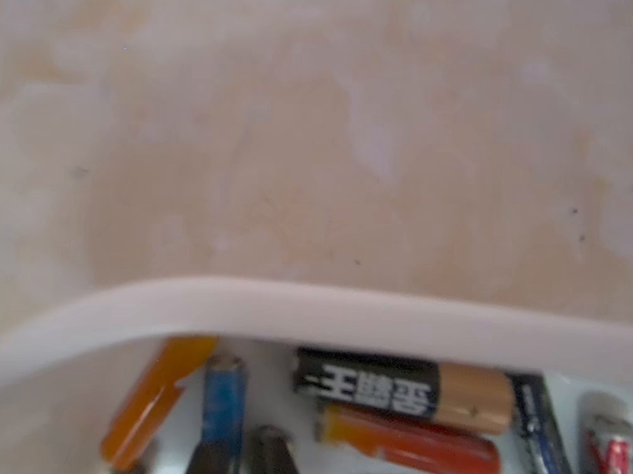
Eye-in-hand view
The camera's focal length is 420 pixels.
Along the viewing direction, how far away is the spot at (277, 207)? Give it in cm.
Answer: About 11.2 centimetres.
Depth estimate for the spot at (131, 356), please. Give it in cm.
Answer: Somewhere near 10.7 centimetres.
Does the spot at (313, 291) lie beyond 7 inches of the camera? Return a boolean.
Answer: False
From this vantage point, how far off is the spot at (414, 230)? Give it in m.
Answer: Somewhere near 0.116 metres.
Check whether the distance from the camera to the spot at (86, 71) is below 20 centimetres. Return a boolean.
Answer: True
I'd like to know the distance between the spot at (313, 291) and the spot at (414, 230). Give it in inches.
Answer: Looks like 1.2 inches.
